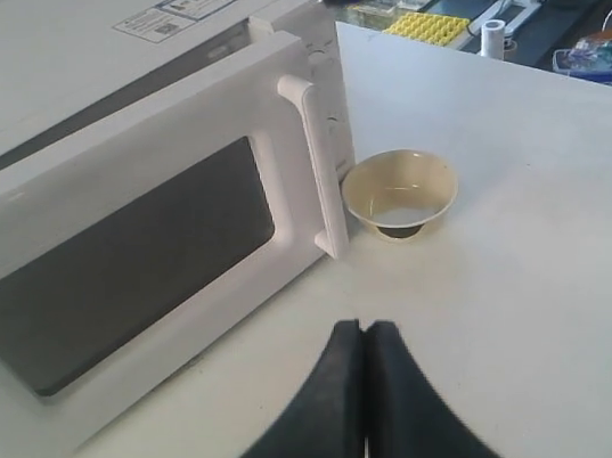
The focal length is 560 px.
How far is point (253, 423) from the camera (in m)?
0.488
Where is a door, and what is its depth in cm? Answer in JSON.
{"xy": [144, 157], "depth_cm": 39.1}
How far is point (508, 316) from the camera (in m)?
0.536
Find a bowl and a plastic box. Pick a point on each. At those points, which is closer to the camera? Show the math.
Bowl: pixel (399, 191), depth ~ 66.7 cm
Plastic box: pixel (593, 59), depth ~ 231.6 cm
Comparison: 66.7 < 231.6
Closer to the camera: bowl
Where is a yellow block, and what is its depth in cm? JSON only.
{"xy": [427, 26], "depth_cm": 278.0}
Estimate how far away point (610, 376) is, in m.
0.476
